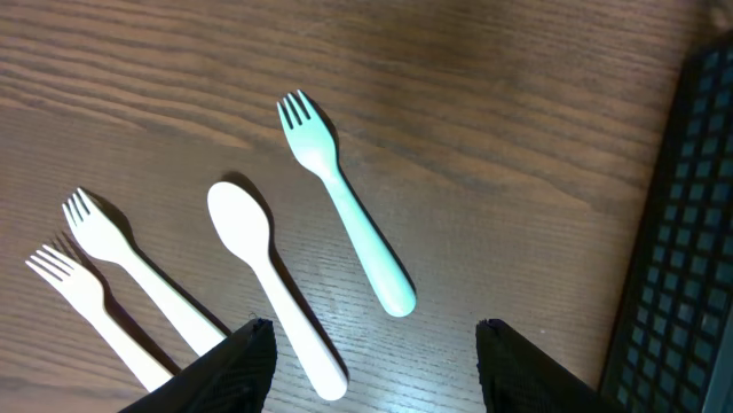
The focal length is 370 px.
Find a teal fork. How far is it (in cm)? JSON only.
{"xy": [309, 137], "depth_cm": 23.2}
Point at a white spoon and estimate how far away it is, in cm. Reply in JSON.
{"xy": [235, 210], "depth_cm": 23.8}
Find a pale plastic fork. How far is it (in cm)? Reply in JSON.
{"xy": [62, 271], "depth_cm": 25.1}
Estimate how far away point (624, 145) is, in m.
0.233
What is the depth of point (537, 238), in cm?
23.9
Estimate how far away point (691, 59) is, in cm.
22.5
